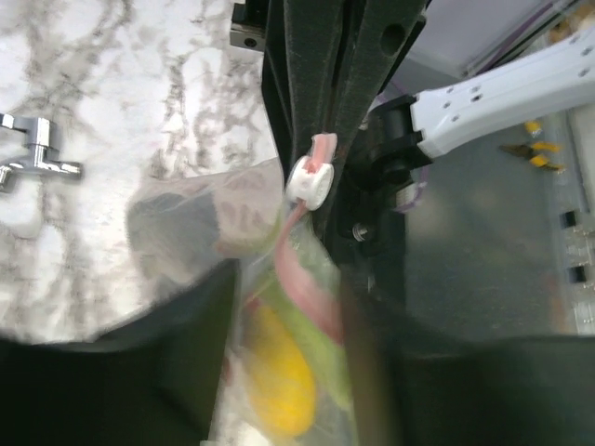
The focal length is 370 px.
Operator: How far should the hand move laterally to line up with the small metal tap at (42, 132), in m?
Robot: 0.26 m left, approximately.
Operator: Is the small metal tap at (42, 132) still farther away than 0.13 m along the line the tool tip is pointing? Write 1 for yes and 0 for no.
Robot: 1
